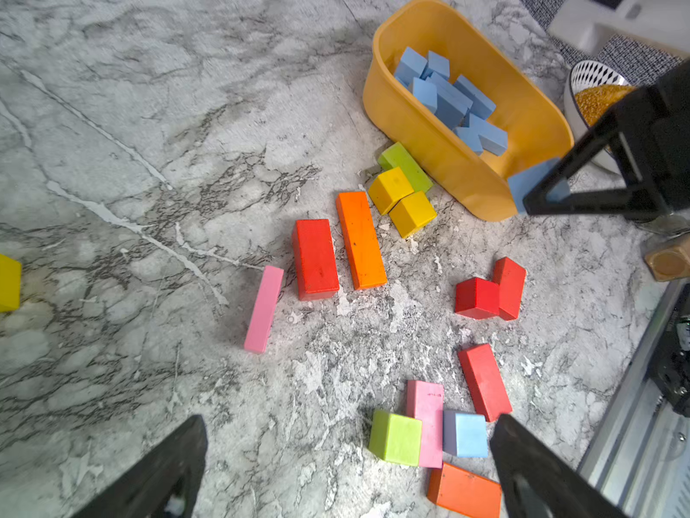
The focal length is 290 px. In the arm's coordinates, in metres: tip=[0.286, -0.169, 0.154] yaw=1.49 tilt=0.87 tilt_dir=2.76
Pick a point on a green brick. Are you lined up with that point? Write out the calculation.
Green brick: pixel (397, 430)
Going straight down, the gripper lands at: (285, 398)
Error right in the image ≈ 0.078 m
Error up in the image ≈ -0.020 m
Image right, in the arm's axes = (cos(yaw), sin(yaw)) = (cos(1.49), sin(1.49)) = (0.081, 0.997)
Image up, in the arm's axes = (-sin(yaw), cos(yaw)) = (-0.997, 0.081)
Move = error right × image right + error up × image up = 0.078 × (0.081, 0.997) + (-0.020) × (-0.997, 0.081) = (0.026, 0.076) m
Goal = tip + move = (0.286, -0.169) + (0.026, 0.076) = (0.312, -0.093) m
Length of the move = √(0.026² + 0.076²) = 0.080 m
Lined up (within 0.02 m)? 0.080 ≥ 0.02, so no
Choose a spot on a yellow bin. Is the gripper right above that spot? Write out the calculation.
Yellow bin: pixel (426, 26)
Going straight down, the gripper lands at: (285, 398)
Error right in the image ≈ 0.133 m
Error up in the image ≈ 0.376 m
Image right, in the arm's axes = (cos(yaw), sin(yaw)) = (cos(1.49), sin(1.49)) = (0.081, 0.997)
Image up, in the arm's axes = (-sin(yaw), cos(yaw)) = (-0.997, 0.081)
Move = error right × image right + error up × image up = 0.133 × (0.081, 0.997) + 0.376 × (-0.997, 0.081) = (-0.364, 0.163) m
Goal = tip + move = (0.286, -0.169) + (-0.364, 0.163) = (-0.078, -0.006) m
Length of the move = √((-0.364)² + 0.163²) = 0.399 m
Lined up (within 0.02 m)? 0.399 ≥ 0.02, so no
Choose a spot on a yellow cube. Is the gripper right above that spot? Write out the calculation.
Yellow cube: pixel (391, 186)
Going straight down, the gripper lands at: (285, 398)
Error right in the image ≈ 0.084 m
Error up in the image ≈ 0.172 m
Image right, in the arm's axes = (cos(yaw), sin(yaw)) = (cos(1.49), sin(1.49)) = (0.081, 0.997)
Image up, in the arm's axes = (-sin(yaw), cos(yaw)) = (-0.997, 0.081)
Move = error right × image right + error up × image up = 0.084 × (0.081, 0.997) + 0.172 × (-0.997, 0.081) = (-0.165, 0.098) m
Goal = tip + move = (0.286, -0.169) + (-0.165, 0.098) = (0.121, -0.071) m
Length of the move = √((-0.165)² + 0.098²) = 0.192 m
Lined up (within 0.02 m)? 0.192 ≥ 0.02, so no
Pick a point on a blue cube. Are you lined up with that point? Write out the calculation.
Blue cube: pixel (463, 427)
Going straight down, the gripper lands at: (285, 398)
Error right in the image ≈ 0.135 m
Error up in the image ≈ -0.021 m
Image right, in the arm's axes = (cos(yaw), sin(yaw)) = (cos(1.49), sin(1.49)) = (0.081, 0.997)
Image up, in the arm's axes = (-sin(yaw), cos(yaw)) = (-0.997, 0.081)
Move = error right × image right + error up × image up = 0.135 × (0.081, 0.997) + (-0.021) × (-0.997, 0.081) = (0.032, 0.133) m
Goal = tip + move = (0.286, -0.169) + (0.032, 0.133) = (0.318, -0.036) m
Length of the move = √(0.032² + 0.133²) = 0.137 m
Lined up (within 0.02 m)? 0.137 ≥ 0.02, so no
